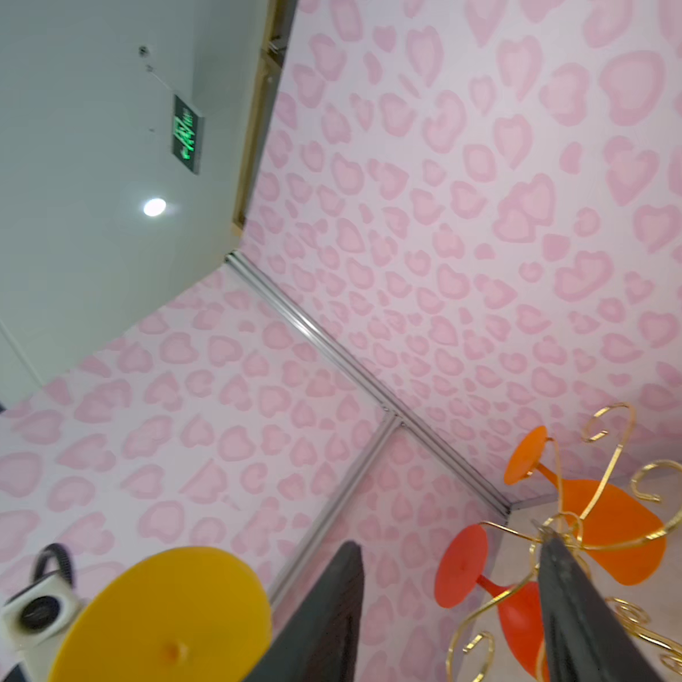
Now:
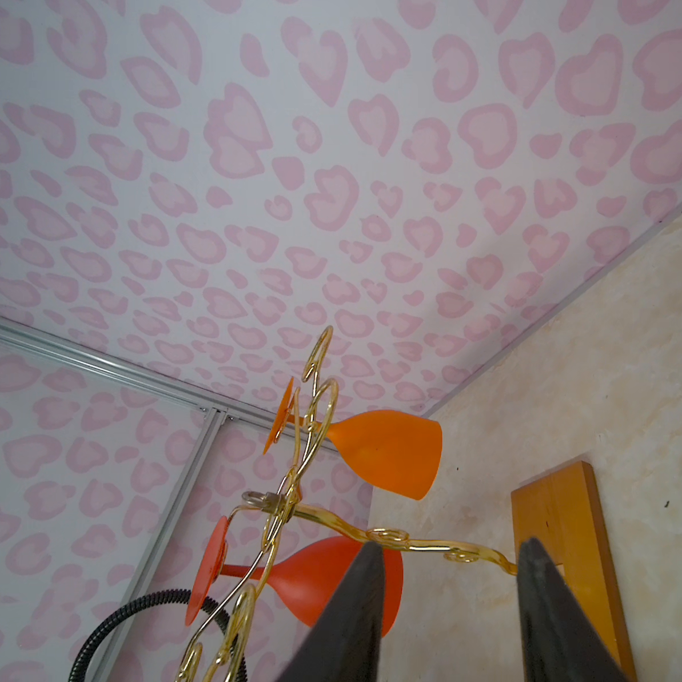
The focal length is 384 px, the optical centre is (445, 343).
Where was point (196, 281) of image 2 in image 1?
[431, 308]
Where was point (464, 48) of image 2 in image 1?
out of view
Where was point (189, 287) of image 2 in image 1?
[423, 311]
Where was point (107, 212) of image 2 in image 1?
[395, 242]
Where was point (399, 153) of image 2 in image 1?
[667, 254]
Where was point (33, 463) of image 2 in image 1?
[272, 408]
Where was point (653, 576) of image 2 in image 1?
out of view
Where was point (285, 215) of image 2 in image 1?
[533, 278]
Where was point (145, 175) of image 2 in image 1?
[437, 223]
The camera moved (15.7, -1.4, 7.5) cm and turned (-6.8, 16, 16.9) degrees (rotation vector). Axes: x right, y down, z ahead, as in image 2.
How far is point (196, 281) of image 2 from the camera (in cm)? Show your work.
Match in image 1: (431, 308)
Lens distortion: small
Without the rotation = (431, 308) rotated by (6.8, -16, -16.9) degrees = (302, 281)
Parallax in x = 302 - 196 = 106 px
Pixels from centre = 302 - 445 = -143 px
Depth = (focal length * move right - pixels from centre * move ahead) / parallax = (384 * 15.7 - (-143) * 7.5) / 106 = (6028.8 - (-1072.5)) / 106 = 7101.3 / 106 = 67.0 cm
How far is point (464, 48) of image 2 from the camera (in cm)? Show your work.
Match in image 1: out of view, so can't triangulate
Depth by eye: about 40.7 cm
